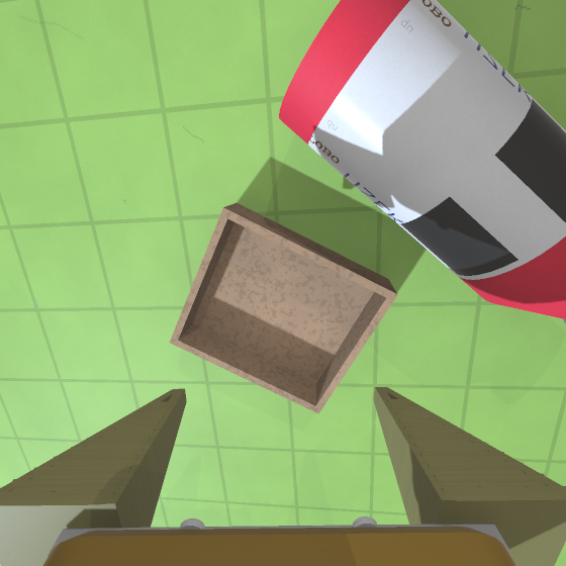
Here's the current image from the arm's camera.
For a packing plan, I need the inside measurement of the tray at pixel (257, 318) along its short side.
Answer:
73 mm.
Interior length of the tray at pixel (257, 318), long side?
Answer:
84 mm.
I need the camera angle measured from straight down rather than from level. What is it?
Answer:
20 degrees.
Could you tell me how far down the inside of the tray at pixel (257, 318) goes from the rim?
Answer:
21 mm.
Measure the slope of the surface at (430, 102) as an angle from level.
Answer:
0 degrees.
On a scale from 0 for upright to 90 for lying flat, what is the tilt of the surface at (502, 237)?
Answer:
68 degrees.
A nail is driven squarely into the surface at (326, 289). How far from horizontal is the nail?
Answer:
90 degrees.
